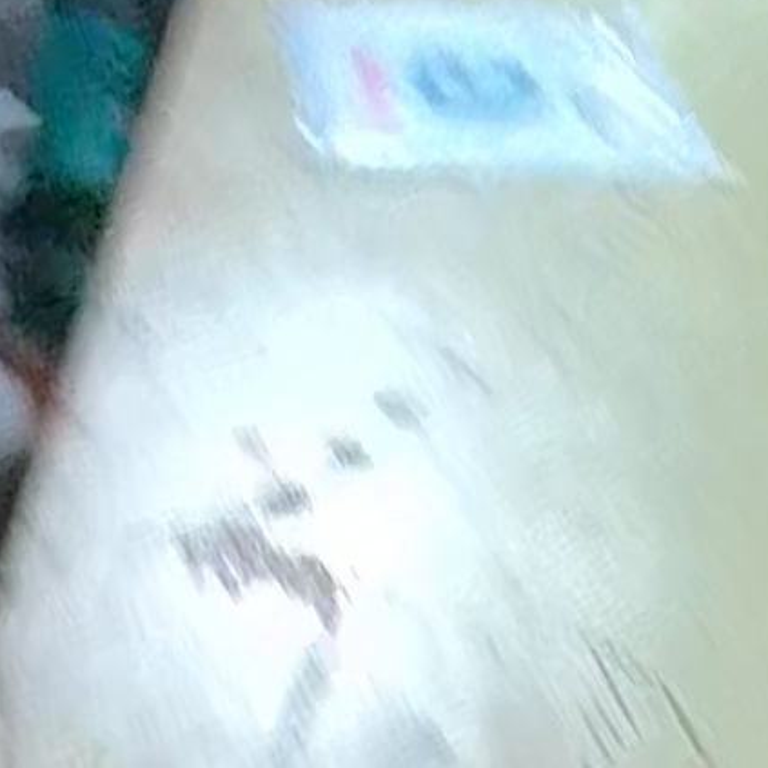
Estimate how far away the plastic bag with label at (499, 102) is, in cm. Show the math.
Edges: (288, 81), (681, 96)
Real span ≈ 24.1 cm
Span in the image = √((681 - 288)² + (96 - 81)²) = 393 px
Focal length ≈ 1260 px
Depth = focal length × real span / span in the image = 1260 × 24.1 / 393 = 77.3 cm
